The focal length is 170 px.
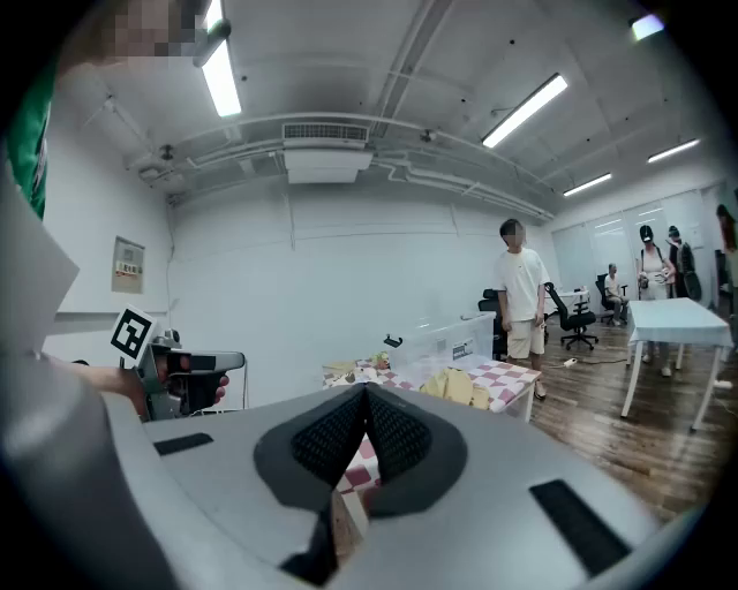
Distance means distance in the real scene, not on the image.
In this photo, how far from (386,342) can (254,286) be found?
5.807 ft

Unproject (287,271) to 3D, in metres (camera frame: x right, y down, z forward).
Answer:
(-0.969, -0.340, 1.980)

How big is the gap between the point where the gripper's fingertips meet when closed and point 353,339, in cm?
207.8

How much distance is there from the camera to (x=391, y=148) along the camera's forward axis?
5.847 ft

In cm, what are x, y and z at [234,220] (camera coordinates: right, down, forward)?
(-171.8, -101.8, 181.2)

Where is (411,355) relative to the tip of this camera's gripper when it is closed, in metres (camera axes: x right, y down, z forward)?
(0.206, 0.207, 0.669)

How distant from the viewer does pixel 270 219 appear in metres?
1.944

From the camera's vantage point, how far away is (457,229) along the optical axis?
106.22 inches

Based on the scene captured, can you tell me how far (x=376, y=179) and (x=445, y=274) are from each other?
1828 millimetres

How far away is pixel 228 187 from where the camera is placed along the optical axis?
67.19 inches

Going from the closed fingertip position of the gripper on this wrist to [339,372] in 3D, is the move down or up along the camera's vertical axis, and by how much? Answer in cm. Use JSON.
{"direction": "down", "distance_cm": 43.9}

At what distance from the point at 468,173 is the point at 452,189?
34.77 inches

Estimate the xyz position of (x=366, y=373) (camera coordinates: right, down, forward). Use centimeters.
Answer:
(-1.1, 41.0, 91.7)

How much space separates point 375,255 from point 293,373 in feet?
5.986

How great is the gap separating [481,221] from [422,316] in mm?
2329

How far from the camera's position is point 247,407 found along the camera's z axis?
1.699m

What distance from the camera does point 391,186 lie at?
2436 mm

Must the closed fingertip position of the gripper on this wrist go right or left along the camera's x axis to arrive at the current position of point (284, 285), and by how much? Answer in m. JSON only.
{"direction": "left", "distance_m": 0.992}

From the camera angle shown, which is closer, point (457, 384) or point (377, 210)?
point (457, 384)

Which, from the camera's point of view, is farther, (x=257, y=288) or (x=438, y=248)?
(x=438, y=248)

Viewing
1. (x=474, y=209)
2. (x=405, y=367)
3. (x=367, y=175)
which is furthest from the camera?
(x=474, y=209)

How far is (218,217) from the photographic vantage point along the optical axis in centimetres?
174.3

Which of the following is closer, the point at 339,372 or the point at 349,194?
the point at 339,372

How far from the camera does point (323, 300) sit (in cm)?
206.7

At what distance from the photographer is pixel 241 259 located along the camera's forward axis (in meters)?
1.830

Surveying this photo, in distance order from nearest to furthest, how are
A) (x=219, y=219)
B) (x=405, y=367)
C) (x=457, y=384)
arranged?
(x=457, y=384), (x=405, y=367), (x=219, y=219)

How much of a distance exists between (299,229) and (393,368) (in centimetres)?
195.4
